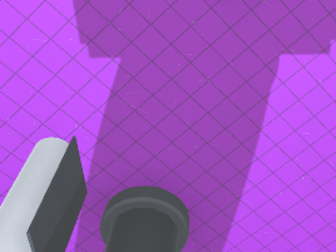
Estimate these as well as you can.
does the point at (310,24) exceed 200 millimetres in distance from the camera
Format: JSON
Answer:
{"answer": true}
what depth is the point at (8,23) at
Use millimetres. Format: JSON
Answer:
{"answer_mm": 465}
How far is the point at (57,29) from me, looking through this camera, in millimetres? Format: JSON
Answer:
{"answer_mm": 465}
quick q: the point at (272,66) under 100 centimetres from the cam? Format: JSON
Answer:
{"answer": true}
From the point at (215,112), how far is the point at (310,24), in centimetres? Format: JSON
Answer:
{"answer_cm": 12.0}
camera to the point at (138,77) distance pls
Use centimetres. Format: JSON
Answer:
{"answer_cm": 48.1}
